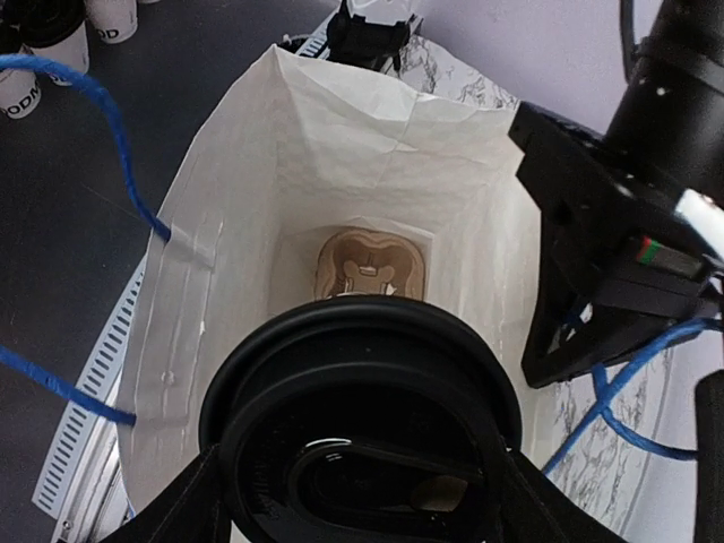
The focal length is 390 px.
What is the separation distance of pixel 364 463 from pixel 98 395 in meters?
0.382

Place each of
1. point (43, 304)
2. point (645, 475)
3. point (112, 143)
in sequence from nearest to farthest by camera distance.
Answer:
point (43, 304) < point (112, 143) < point (645, 475)

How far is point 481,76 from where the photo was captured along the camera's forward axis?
58.2cm

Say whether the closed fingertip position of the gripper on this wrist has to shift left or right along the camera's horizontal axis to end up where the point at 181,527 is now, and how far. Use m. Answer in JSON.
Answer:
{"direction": "left", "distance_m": 0.033}

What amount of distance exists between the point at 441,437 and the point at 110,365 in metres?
0.391

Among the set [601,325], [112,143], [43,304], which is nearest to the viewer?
[601,325]

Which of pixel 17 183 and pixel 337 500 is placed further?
pixel 17 183

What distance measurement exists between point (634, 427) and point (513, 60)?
2.158 ft

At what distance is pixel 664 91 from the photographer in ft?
0.240

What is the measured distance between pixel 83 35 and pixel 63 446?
0.494 meters

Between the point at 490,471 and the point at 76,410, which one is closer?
the point at 490,471

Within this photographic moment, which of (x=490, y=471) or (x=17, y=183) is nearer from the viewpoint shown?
(x=490, y=471)

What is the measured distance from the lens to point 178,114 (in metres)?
0.436

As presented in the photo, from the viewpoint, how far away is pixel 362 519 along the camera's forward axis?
0.284 feet

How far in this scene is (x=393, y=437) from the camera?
8.5 centimetres

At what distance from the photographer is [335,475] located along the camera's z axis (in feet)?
0.289

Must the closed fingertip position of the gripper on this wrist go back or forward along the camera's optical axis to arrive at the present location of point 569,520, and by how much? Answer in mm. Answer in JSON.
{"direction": "back", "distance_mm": 39}

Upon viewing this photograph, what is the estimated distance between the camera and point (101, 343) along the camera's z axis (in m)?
0.354

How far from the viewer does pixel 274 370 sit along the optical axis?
0.086 meters

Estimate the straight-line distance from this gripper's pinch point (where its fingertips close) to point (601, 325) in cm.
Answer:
8.3

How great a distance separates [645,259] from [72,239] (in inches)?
19.28

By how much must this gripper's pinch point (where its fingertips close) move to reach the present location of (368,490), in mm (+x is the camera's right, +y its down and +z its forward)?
(3, 4, -5)

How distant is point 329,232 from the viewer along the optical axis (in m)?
0.379

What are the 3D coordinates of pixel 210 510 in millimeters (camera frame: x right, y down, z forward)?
(-28, 47, 63)

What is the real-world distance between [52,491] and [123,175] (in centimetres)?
37.9

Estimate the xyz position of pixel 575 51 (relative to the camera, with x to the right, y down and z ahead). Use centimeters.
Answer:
(35.5, -34.6, 48.5)

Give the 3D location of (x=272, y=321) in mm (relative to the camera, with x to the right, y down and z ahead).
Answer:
(-20, 13, 93)
